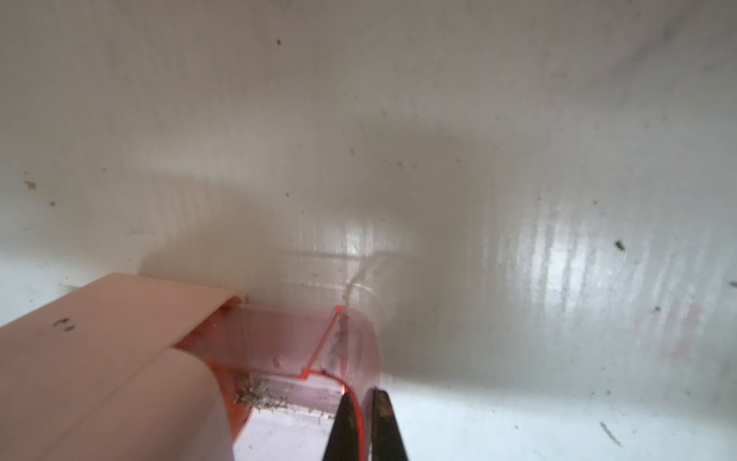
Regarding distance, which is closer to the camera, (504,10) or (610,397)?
(504,10)

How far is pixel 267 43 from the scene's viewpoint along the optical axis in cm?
8.1

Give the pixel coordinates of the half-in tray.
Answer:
(278,337)

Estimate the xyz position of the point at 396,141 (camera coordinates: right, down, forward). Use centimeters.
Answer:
(0.7, -2.1, 8.3)

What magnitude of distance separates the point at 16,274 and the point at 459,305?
170mm

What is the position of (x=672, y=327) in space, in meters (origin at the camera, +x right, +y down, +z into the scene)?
(0.079, 0.023, 0.083)

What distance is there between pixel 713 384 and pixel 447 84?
0.335 ft

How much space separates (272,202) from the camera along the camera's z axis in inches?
3.72

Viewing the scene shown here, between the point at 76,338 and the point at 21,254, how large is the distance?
0.259 ft

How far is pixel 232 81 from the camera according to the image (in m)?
0.086

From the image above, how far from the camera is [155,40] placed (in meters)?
0.086

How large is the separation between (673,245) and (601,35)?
0.049 meters

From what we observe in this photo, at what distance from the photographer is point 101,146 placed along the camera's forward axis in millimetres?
99

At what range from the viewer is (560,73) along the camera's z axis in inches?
2.82

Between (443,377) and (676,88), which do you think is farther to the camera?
(443,377)

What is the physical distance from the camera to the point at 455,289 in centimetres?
9.3

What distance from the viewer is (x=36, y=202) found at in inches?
4.36
